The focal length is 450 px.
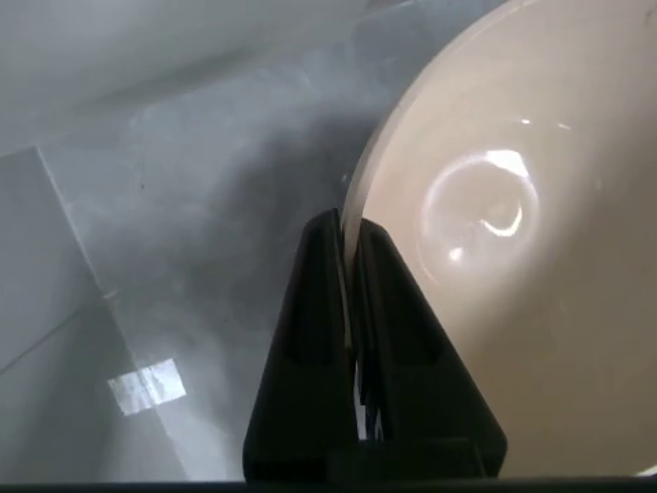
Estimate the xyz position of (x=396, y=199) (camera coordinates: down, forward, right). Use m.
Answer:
(-0.017, 0.164, 0.025)

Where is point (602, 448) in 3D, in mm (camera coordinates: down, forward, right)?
(72, 160, 98)

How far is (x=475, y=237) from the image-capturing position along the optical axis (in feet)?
0.603

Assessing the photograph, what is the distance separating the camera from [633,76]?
156 mm

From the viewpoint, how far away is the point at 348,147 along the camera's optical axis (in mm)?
616

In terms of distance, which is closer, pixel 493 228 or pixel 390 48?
pixel 493 228

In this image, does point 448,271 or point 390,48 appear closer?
point 448,271

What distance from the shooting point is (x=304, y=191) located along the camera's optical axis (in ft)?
2.044

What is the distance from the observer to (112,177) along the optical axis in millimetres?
587

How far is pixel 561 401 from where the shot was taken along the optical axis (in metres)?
0.173

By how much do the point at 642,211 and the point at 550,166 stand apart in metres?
0.040

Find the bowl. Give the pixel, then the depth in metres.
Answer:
(533, 233), 0.189 metres

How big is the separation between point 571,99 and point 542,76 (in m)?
0.018

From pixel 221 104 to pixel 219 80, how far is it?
0.101 feet

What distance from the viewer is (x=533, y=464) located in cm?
15.4

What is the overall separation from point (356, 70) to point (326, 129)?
86 millimetres

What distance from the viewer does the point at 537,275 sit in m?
0.191
